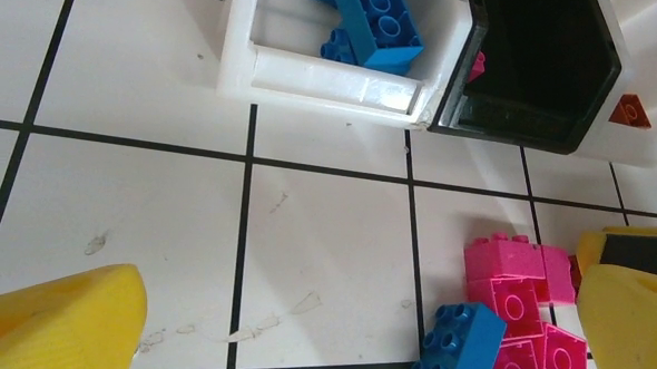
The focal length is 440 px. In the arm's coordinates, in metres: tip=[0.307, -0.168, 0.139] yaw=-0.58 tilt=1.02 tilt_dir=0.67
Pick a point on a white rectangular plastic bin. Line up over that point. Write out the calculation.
White rectangular plastic bin: at (278, 26)
Going straight down, the gripper lands at: (227, 321)
Offset right in the image ~ 0.007 m
Offset up in the image ~ 0.167 m
Image right, in the arm's axes = (cos(yaw), sin(yaw)) = (cos(-0.58), sin(-0.58)) = (0.836, -0.548)
Image up, in the arm's axes = (-sin(yaw), cos(yaw)) = (0.548, 0.836)
Move = offset right * image right + offset up * image up = 0.007 * (0.836, -0.548) + 0.167 * (0.548, 0.836) = (0.097, 0.136) m
Target = tip + move = (0.307, -0.168) + (0.097, 0.136) = (0.404, -0.032) m
Length of the move = sqrt(0.097**2 + 0.136**2) = 0.167 m
Lined up already (within 0.02 m)? 0.167 >= 0.02, so no
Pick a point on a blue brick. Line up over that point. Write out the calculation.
Blue brick: at (380, 26)
Going straight down, the gripper lands at: (227, 321)
Offset right in the image ~ 0.051 m
Offset up in the image ~ 0.147 m
Image right, in the arm's axes = (cos(yaw), sin(yaw)) = (cos(-0.58), sin(-0.58)) = (0.836, -0.548)
Image up, in the arm's axes = (-sin(yaw), cos(yaw)) = (0.548, 0.836)
Move = offset right * image right + offset up * image up = 0.051 * (0.836, -0.548) + 0.147 * (0.548, 0.836) = (0.123, 0.095) m
Target = tip + move = (0.307, -0.168) + (0.123, 0.095) = (0.430, -0.073) m
Length of the move = sqrt(0.123**2 + 0.095**2) = 0.155 m
Lined up already (within 0.02 m)? 0.155 >= 0.02, so no
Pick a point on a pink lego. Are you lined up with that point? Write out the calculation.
Pink lego: at (510, 297)
Going straight down, the gripper lands at: (227, 321)
Offset right in the image ~ 0.148 m
Offset up in the image ~ 0.015 m
Image right, in the arm's axes = (cos(yaw), sin(yaw)) = (cos(-0.58), sin(-0.58)) = (0.836, -0.548)
Image up, in the arm's axes = (-sin(yaw), cos(yaw)) = (0.548, 0.836)
Move = offset right * image right + offset up * image up = 0.148 * (0.836, -0.548) + 0.015 * (0.548, 0.836) = (0.132, -0.069) m
Target = tip + move = (0.307, -0.168) + (0.132, -0.069) = (0.439, -0.237) m
Length of the move = sqrt(0.132**2 + (-0.069)**2) = 0.149 m
Lined up (within 0.02 m)? 0.149 >= 0.02, so no
